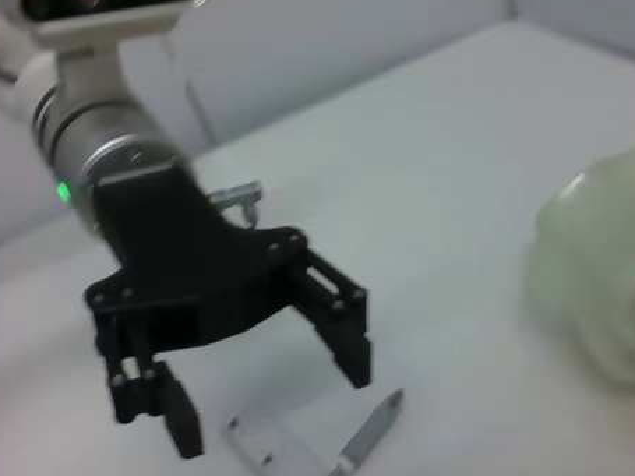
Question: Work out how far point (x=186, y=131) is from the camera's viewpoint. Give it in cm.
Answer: Approximately 91.0 centimetres.

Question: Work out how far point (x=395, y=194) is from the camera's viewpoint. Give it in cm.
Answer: Approximately 68.2 centimetres.

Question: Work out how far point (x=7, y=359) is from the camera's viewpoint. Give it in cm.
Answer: Approximately 66.5 centimetres.

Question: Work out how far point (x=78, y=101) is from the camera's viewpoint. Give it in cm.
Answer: Approximately 41.8 centimetres.

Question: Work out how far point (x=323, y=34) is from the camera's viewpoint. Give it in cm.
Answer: Approximately 88.7 centimetres.

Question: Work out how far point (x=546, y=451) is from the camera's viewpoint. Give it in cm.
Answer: Approximately 42.5 centimetres.

